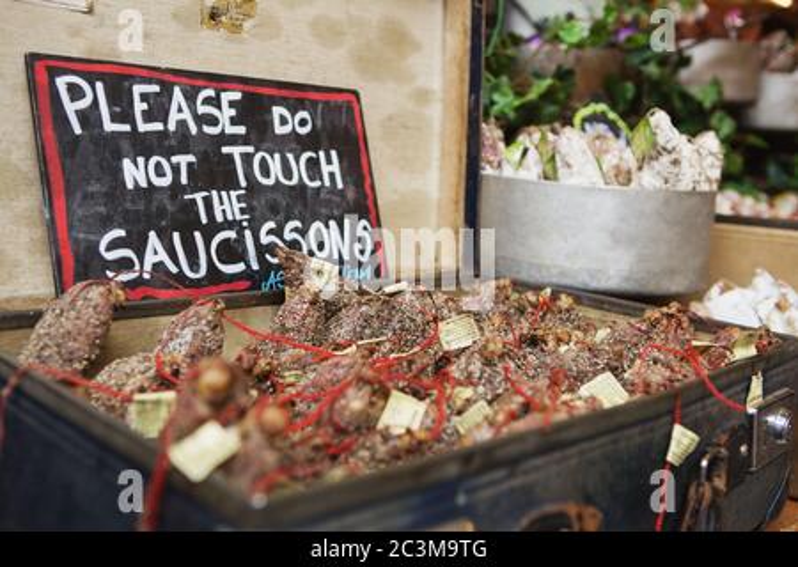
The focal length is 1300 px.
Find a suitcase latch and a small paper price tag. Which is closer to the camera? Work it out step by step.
Suitcase latch: pixel (772, 427), depth: about 118.8 cm
Small paper price tag: pixel (204, 450), depth: about 87.3 cm
Comparison: 87.3 < 118.8
Closer: small paper price tag
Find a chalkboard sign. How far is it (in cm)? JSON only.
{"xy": [197, 178], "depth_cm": 135.8}
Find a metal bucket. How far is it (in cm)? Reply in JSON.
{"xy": [598, 236], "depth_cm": 152.0}
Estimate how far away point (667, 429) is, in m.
1.064
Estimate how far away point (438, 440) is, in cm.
104.6
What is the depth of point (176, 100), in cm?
134.1
